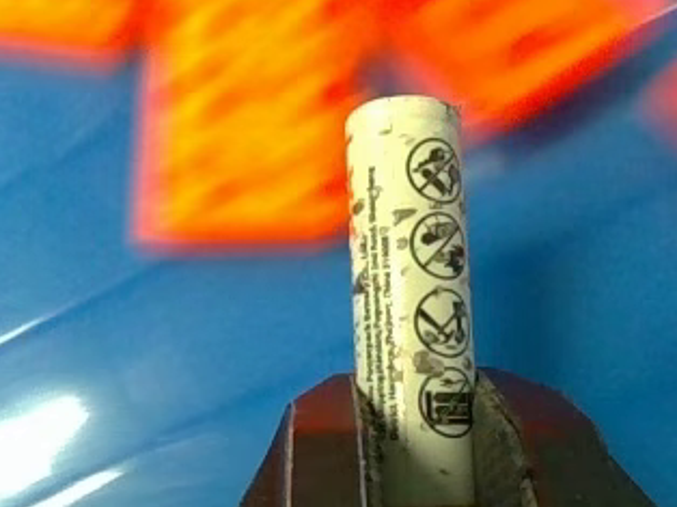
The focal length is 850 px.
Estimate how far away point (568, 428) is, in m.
0.079
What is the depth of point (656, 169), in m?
0.133
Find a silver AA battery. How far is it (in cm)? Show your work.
Location: (415, 346)
Edges: (353, 309), (468, 305)
Span in the image = √((468 - 353)² + (309 - 305)²) = 115 px
Physical span ≈ 1.3 cm
Distance = focal length × physical span / span in the image = 850 × 1.3 / 115 = 9.6 cm
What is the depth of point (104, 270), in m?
0.140
